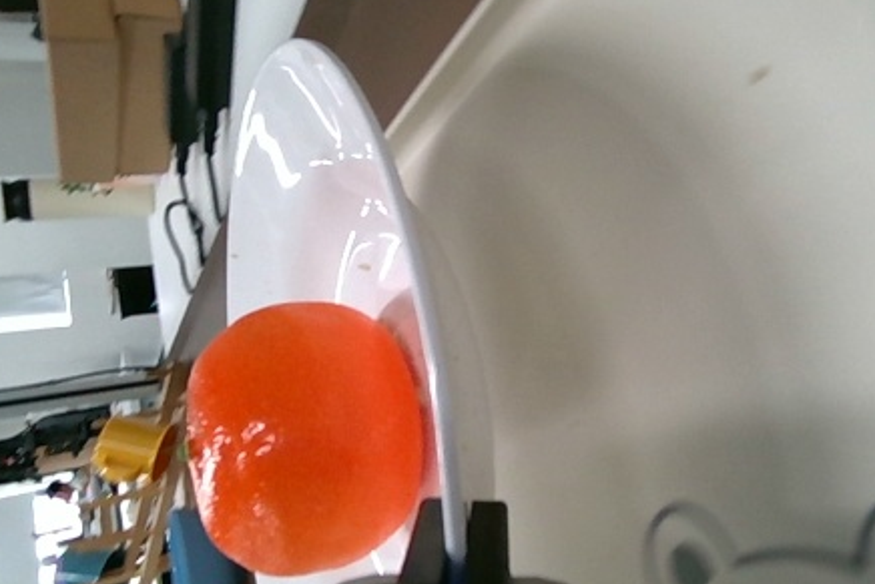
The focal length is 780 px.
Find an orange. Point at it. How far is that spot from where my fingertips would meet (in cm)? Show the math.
Where the fingertips would meet: pixel (469, 548), depth ~ 16.4 cm
Orange: pixel (304, 414), depth ~ 19.3 cm
Ahead = object depth - fingertip depth = 19.3 - 16.4 = 2.9 cm
Right of the fingertips ~ -4.3 cm
Down from the fingertips ~ -2.3 cm
Distance = sqrt(ahead**2 + right**2 + down**2) = sqrt(2.9**2 + (-4.3)**2 + (-2.3)**2) = 5.7 cm
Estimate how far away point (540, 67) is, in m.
0.239
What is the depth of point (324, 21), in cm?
42.9
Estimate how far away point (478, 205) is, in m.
0.278
